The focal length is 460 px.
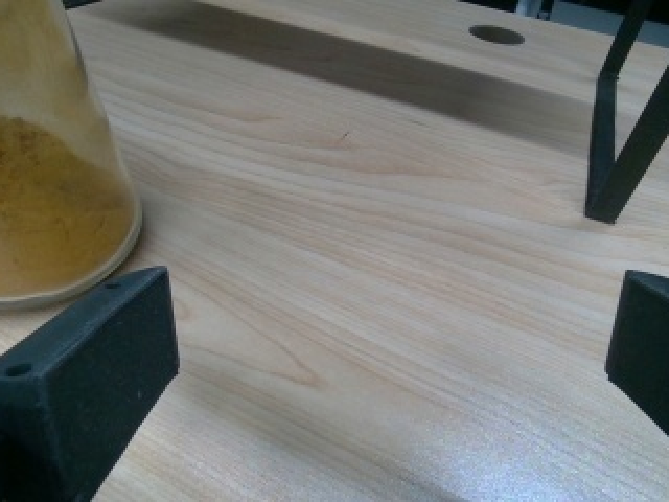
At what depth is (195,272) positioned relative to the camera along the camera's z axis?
4.15 inches

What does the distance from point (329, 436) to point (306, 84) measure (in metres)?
0.145

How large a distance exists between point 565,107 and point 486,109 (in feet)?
0.126

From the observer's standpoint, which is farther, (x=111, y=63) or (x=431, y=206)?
(x=111, y=63)

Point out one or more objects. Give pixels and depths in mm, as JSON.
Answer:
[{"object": "rack leg", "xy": [640, 134], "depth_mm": 113}]

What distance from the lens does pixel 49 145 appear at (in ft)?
0.256

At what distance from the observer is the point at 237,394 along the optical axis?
0.084 m

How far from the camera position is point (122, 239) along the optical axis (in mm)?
100

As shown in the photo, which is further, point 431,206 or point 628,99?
point 628,99

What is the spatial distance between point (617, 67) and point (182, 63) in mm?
199

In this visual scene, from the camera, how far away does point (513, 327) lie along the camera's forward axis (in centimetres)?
10.0

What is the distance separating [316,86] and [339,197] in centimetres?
7.4

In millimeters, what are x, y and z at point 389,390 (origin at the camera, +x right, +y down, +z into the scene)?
(11, 27, 87)

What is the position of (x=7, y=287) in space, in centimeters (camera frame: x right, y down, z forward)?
(-6.1, 0.7, 8.7)

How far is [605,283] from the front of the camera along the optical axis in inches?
4.44

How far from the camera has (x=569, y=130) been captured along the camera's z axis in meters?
0.173

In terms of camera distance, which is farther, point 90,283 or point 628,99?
point 628,99

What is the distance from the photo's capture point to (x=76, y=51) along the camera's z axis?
82mm
